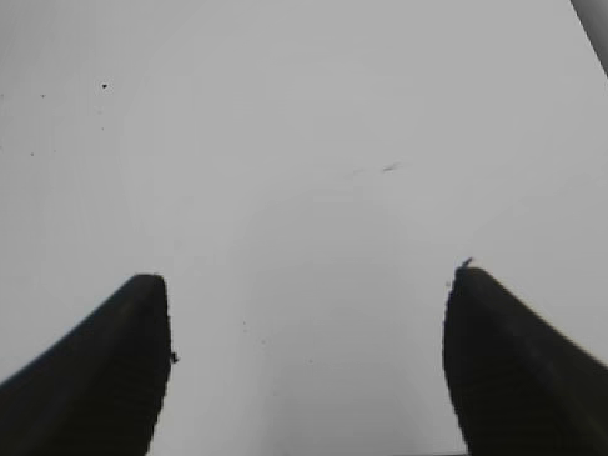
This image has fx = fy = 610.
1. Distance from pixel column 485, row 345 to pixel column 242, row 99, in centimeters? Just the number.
35.6
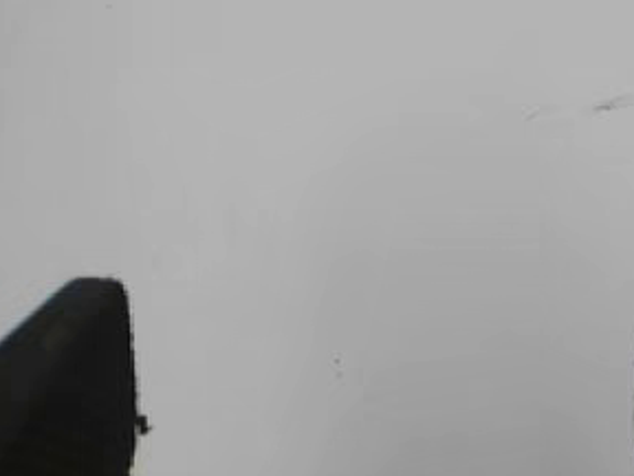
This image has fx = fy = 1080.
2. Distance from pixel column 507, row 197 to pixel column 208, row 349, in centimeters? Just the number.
11.4
